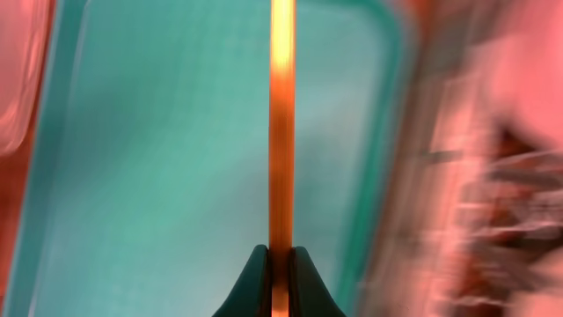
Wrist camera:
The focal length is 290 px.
(1) Pixel 358,205 — depth in m?
Solution: 0.233 metres
(2) Pixel 317,183 — depth in m?
Solution: 0.239 metres
(3) Pixel 158,141 — depth in m?
Solution: 0.259 metres
